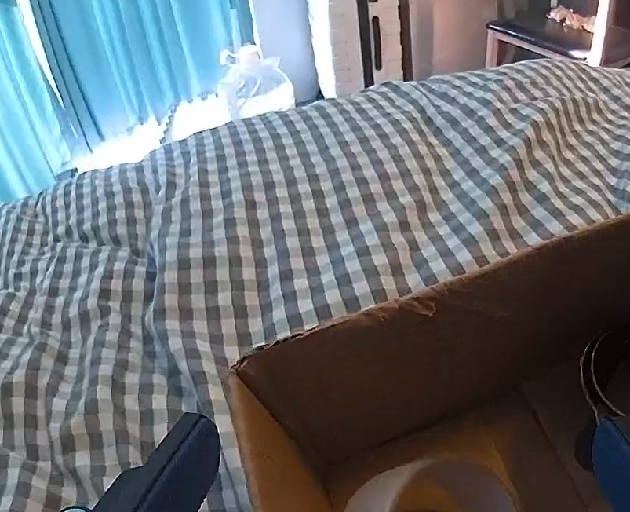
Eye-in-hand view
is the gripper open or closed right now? it's open, with its two fingers spread wide apart.
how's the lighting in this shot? bright and blown out by the window, darker up close
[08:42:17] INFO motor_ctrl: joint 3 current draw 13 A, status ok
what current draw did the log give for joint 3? 13 A
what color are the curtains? they're a light blue or turquoise.
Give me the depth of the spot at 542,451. 210 mm
